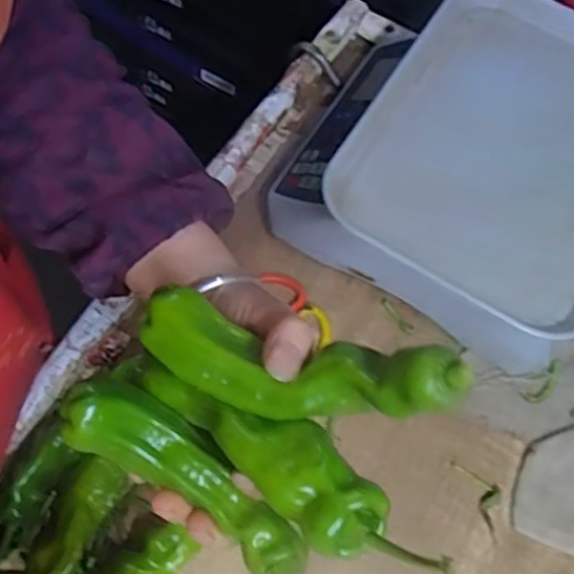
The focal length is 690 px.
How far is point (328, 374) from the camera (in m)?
0.277
